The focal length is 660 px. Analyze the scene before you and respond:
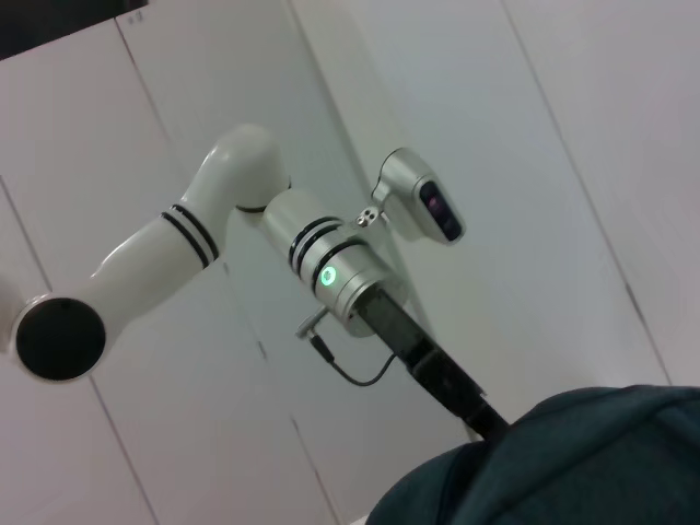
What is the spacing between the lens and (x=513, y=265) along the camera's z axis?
94.3 centimetres

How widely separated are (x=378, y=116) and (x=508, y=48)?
1.473ft

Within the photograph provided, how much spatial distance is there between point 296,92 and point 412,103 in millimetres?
444

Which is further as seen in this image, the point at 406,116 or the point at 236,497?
the point at 236,497

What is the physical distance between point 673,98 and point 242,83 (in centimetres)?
98.8

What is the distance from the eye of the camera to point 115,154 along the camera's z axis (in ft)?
4.340

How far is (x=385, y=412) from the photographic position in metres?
1.459

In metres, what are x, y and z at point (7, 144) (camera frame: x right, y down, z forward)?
(-0.673, -0.231, 1.284)

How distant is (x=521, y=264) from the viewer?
3.022ft

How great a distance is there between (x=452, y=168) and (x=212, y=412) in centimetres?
74.8

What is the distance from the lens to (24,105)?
129.7 centimetres

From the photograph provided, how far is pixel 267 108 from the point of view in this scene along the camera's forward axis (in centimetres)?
138.5

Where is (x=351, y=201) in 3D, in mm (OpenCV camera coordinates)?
(-13, -135, 1414)

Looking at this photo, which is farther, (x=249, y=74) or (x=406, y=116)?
(x=249, y=74)

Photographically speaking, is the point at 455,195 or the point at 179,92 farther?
the point at 179,92

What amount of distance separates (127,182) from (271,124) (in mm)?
313

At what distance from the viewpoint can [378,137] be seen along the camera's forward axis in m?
1.212

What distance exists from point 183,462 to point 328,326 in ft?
1.345

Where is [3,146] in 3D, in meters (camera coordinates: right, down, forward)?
(-0.679, -0.228, 1.284)

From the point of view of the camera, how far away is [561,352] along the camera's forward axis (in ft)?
3.042

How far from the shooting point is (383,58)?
3.449 feet
